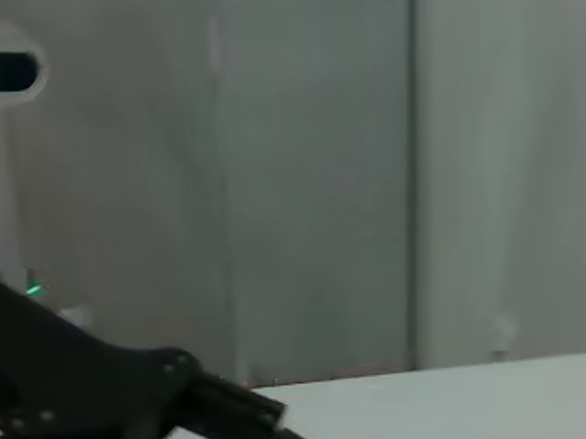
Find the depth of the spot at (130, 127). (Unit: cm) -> 182.4
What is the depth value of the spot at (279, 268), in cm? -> 190.4
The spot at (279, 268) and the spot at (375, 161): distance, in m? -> 0.269
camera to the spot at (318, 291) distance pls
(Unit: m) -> 1.921
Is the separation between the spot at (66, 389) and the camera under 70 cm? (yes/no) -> Yes
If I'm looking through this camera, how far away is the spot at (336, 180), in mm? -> 1835
